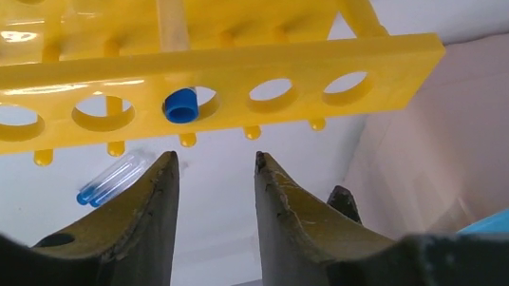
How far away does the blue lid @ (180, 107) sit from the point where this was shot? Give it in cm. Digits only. 16
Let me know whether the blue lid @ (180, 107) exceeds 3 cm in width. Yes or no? No
